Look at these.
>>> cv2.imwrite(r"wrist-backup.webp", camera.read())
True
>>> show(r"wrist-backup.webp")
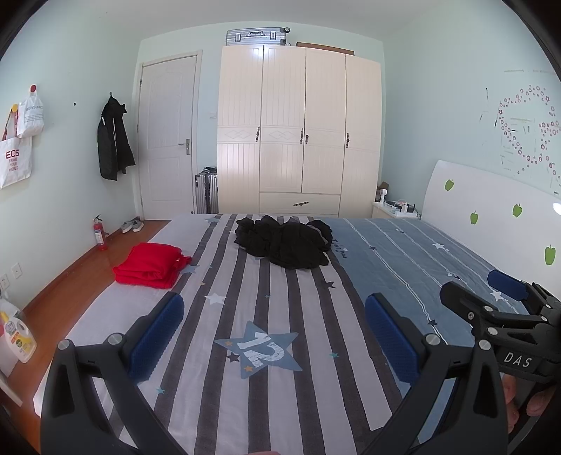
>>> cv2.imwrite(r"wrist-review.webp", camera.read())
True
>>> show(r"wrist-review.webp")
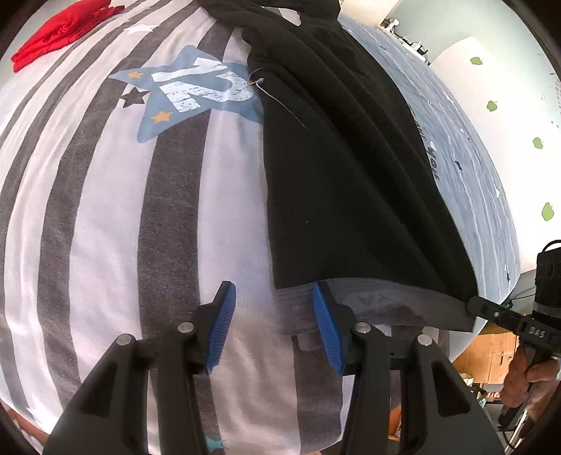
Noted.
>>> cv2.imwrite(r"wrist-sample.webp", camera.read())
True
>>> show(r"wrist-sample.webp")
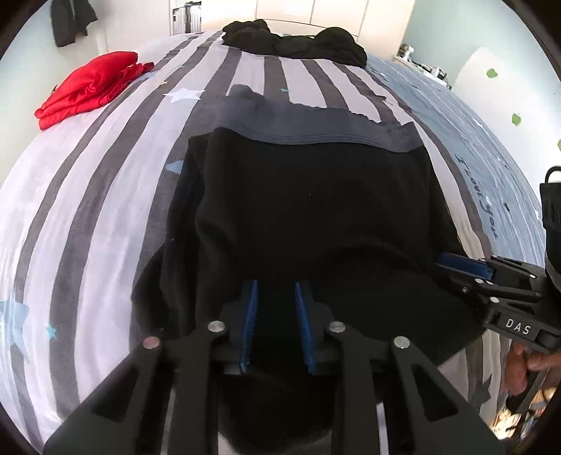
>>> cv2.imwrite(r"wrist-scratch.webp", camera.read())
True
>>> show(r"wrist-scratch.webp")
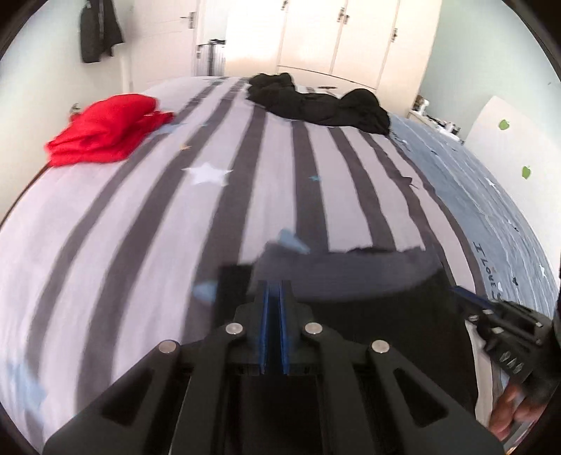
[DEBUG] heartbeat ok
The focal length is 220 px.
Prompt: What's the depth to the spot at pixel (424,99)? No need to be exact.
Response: Approx. 119 centimeters.

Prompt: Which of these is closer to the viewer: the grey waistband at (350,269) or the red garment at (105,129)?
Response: The grey waistband.

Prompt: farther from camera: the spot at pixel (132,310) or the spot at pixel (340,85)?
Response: The spot at pixel (340,85).

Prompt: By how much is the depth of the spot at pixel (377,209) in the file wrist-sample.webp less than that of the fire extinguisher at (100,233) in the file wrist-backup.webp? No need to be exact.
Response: 150 centimeters.

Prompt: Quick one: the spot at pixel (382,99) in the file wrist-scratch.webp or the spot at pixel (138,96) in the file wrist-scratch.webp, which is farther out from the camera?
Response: The spot at pixel (382,99) in the file wrist-scratch.webp.

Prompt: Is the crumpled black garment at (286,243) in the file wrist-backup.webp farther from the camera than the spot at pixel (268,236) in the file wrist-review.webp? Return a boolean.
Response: True

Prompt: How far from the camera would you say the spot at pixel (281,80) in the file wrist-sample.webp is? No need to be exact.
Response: Approx. 34 centimeters.

